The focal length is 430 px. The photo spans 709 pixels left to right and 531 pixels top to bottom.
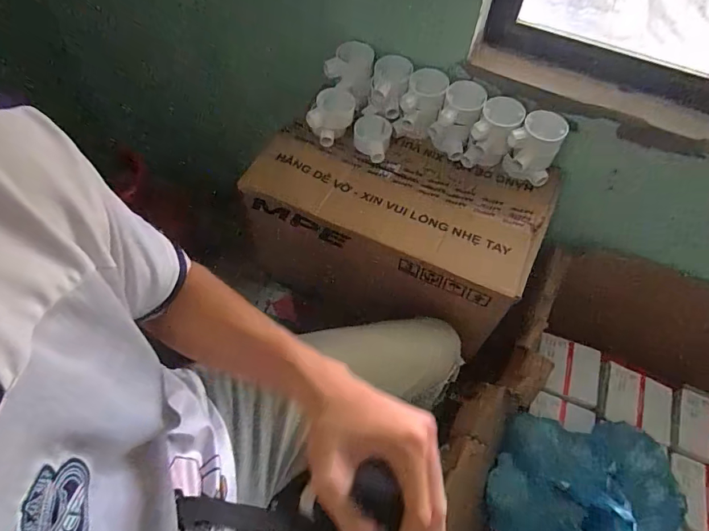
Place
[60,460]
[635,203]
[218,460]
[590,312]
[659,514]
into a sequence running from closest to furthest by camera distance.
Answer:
[60,460] → [218,460] → [659,514] → [635,203] → [590,312]

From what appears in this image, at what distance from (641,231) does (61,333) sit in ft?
2.827

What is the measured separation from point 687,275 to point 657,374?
20.4 cm

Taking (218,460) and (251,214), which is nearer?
(218,460)

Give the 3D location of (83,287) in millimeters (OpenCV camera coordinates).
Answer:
(-168, 14, 269)

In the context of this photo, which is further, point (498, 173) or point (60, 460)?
point (498, 173)

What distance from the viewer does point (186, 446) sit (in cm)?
48.8

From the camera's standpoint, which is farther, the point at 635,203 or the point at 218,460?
the point at 635,203

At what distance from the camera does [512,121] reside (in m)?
0.680

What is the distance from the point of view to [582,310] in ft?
2.866

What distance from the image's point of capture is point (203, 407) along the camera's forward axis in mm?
531

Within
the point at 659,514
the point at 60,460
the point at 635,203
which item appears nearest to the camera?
the point at 60,460

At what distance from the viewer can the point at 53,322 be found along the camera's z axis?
246 mm

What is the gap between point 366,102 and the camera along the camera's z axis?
30.43 inches

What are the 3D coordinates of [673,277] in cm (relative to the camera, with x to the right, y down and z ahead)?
(59.2, 2.2, 80.5)

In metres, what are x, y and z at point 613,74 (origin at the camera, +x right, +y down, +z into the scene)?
(0.412, -0.303, 0.689)

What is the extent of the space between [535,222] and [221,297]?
19.74 inches

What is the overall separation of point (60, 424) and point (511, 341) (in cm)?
67.9

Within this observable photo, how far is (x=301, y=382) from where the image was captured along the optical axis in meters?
0.355

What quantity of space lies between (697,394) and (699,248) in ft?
0.964

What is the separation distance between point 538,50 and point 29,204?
2.527 ft

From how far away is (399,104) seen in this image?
0.735m

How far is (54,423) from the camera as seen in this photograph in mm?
244
